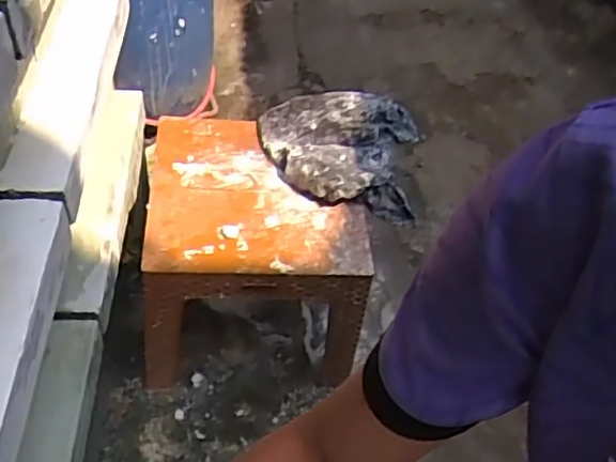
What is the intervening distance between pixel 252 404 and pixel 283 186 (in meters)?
0.53

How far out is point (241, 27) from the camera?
2750 mm

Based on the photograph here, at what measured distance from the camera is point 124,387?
5.124 feet

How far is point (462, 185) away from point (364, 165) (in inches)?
28.87

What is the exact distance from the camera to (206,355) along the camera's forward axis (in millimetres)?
1613

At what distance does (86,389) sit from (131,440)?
0.51 metres

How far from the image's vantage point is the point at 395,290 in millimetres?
1816

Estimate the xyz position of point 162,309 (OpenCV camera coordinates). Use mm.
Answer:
(-298, 160, 1311)

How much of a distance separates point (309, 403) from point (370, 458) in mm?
1135

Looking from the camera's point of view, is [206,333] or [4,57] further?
[206,333]

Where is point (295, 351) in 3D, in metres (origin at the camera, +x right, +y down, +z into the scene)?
(-0.031, 0.307, 1.642)

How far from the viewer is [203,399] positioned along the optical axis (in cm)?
154.4

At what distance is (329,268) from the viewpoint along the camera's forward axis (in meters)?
1.25

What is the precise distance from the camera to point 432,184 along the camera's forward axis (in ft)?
6.57

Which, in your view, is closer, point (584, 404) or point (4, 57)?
point (584, 404)

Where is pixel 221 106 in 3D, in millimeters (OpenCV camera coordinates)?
(-306, -443, 2286)

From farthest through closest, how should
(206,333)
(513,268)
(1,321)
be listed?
1. (206,333)
2. (1,321)
3. (513,268)

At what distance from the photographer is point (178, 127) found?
1491mm

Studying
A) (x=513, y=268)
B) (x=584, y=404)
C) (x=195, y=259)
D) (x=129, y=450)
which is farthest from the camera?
(x=129, y=450)

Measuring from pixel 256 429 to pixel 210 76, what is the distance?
109.9cm

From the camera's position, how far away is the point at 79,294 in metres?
1.11

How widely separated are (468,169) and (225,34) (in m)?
1.22

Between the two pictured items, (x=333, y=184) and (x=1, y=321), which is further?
(x=333, y=184)
